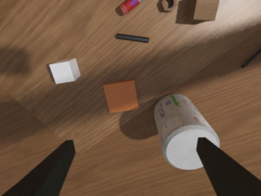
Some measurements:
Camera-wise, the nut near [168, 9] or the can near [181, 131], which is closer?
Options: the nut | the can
the can

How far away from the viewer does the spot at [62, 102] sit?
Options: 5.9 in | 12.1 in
12.1 in

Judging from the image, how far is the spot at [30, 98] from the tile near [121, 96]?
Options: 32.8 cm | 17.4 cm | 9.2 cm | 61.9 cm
17.4 cm

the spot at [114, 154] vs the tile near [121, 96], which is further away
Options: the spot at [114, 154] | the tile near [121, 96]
the spot at [114, 154]

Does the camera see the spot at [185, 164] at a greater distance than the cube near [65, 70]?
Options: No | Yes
No

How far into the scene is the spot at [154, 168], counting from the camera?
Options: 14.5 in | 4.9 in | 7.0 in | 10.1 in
14.5 in

